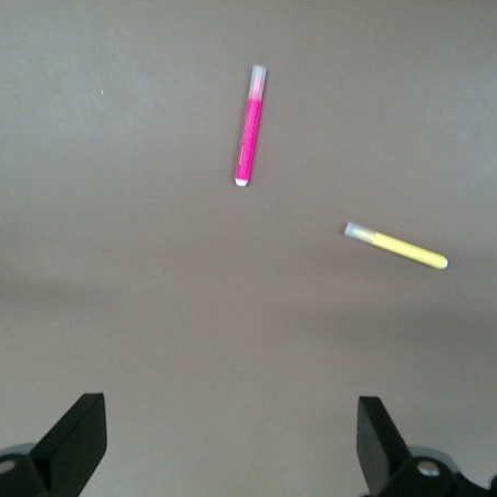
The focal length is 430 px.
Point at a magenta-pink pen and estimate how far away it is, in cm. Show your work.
Location: (254, 107)
Endpoints: (241, 186), (261, 65)
Size in pixels = √((261 − 241)² + (186 − 65)²) = 123 px
True size ≈ 13.8 cm
Distance = focal length × true size ÷ size in pixels = 430 × 13.8 ÷ 123 = 48.2 cm
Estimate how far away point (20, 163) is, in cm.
51.3
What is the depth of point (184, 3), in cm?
47.4
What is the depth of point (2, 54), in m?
0.486
